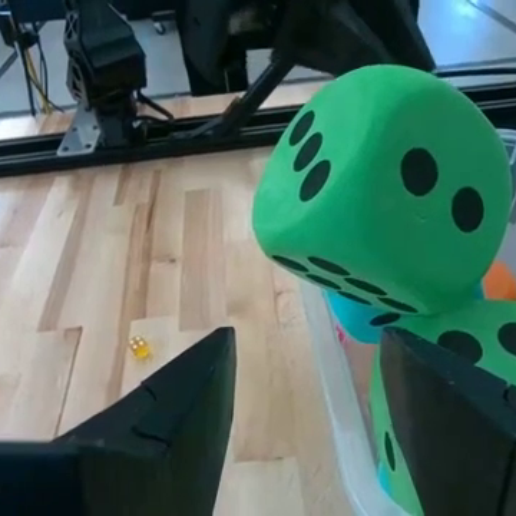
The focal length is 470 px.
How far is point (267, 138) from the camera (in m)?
0.624
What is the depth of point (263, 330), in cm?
40.4
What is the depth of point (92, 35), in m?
0.515
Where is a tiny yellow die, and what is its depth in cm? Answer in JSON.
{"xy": [139, 346], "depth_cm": 39.6}
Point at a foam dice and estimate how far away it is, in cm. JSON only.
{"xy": [381, 205], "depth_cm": 15.6}
